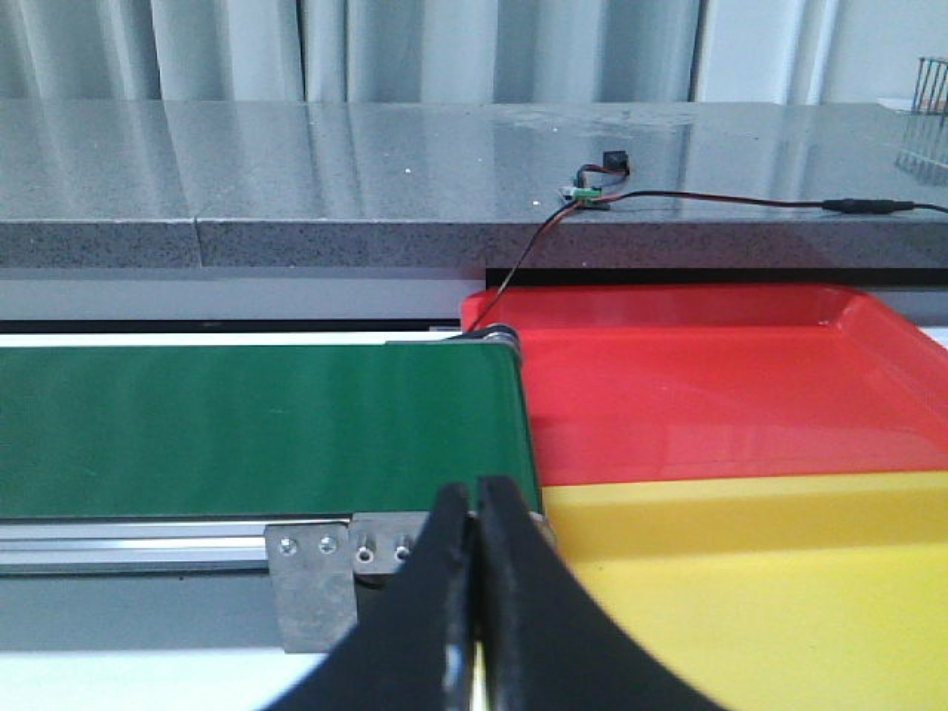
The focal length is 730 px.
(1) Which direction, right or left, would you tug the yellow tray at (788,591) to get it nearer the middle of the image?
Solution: Left.
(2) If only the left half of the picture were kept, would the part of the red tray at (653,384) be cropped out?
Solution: Yes.
